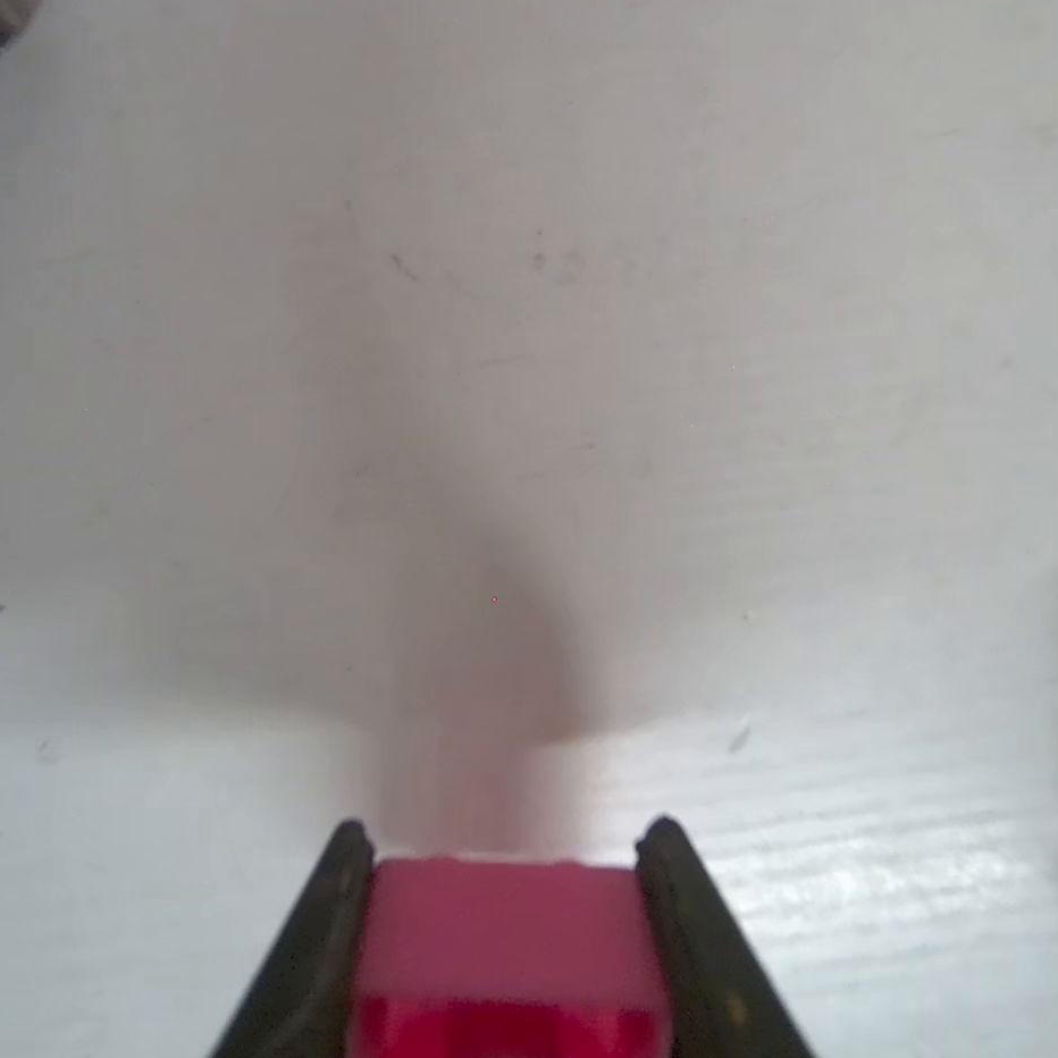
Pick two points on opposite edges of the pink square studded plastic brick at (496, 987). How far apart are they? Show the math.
Real size ≈ 2.9 cm
Opposite edges: (354, 987), (664, 987)
Size in pixels = 664 - 354 = 310 px
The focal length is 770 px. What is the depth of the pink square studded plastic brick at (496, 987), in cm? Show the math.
Distance = focal length * real size / size in pixels = 770 * 2.9 / 310 = 7.2 cm
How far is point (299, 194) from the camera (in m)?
0.10
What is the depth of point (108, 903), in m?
0.12
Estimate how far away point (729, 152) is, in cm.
9.7
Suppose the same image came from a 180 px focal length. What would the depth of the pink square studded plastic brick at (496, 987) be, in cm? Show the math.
Distance = focal length * real size / size in pixels = 180 * 2.9 / 310 = 1.7 cm
